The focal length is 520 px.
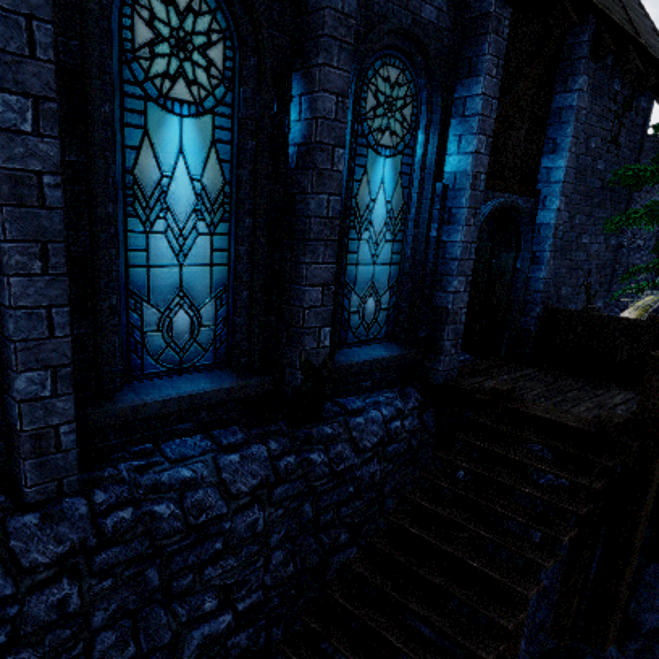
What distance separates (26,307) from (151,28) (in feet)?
8.73

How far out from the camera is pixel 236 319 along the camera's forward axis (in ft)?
18.7

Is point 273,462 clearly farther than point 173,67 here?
Yes

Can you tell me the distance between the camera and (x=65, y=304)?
390 cm

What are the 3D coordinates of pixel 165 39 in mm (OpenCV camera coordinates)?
(-1471, -2534, 4661)

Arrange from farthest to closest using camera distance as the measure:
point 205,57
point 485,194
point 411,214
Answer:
point 485,194 → point 411,214 → point 205,57

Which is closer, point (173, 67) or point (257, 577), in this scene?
point (173, 67)

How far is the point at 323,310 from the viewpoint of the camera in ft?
19.7

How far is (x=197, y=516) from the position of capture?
4994 millimetres

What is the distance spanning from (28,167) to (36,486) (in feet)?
8.12

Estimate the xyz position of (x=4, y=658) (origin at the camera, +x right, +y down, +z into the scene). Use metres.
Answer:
(-2.61, 2.64, 3.73)

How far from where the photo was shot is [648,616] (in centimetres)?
907

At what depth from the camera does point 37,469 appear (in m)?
3.93

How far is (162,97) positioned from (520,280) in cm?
740

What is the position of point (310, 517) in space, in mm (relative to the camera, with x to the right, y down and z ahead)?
(-248, 2313, 6144)

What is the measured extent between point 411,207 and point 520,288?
139 inches

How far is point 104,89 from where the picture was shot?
427cm

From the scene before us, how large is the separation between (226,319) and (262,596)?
10.5ft

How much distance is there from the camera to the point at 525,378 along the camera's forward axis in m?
9.18

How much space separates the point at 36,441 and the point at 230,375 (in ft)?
7.21

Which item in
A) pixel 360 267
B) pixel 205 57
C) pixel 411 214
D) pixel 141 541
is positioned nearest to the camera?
pixel 141 541

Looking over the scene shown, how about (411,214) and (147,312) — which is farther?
(411,214)

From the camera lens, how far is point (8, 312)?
12.0ft
